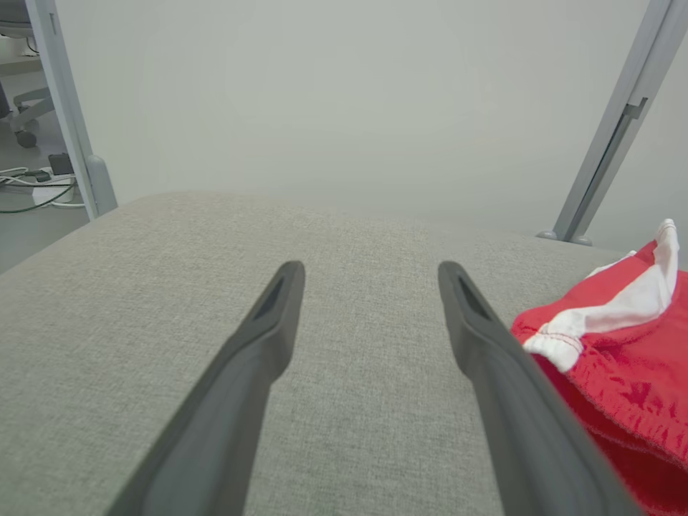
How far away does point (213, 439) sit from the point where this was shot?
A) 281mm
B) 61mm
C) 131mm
B

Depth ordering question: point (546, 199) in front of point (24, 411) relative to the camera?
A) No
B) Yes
A

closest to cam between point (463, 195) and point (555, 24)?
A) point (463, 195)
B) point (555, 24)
B

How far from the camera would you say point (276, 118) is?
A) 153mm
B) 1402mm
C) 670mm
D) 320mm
C

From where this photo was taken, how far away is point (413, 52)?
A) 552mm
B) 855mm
A

